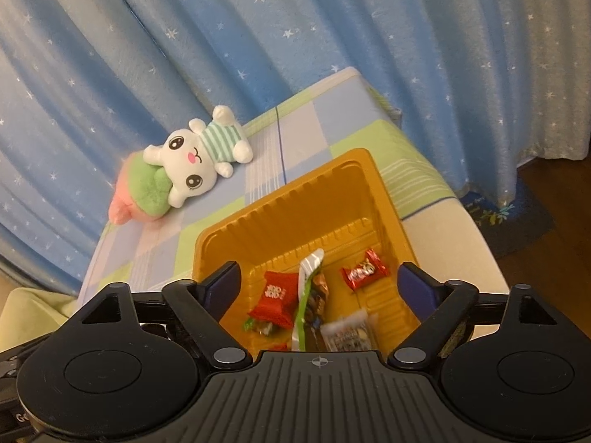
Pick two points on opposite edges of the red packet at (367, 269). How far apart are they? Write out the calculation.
True size ≈ 3.7 cm
Edge pixels: (347, 284), (381, 260)
Size in pixels = √((381 − 347)² + (284 − 260)²) = 42 px
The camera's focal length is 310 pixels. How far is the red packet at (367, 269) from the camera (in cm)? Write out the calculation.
Distance from the camera = focal length × true size / size in pixels = 310 × 3.7 / 42 = 27.3 cm
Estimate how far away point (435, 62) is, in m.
0.713
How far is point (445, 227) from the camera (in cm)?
27.0
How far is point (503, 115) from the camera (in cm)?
71.6
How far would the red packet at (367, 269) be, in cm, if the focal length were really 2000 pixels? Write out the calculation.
Distance from the camera = focal length × true size / size in pixels = 2000 × 3.7 / 42 = 176.2 cm
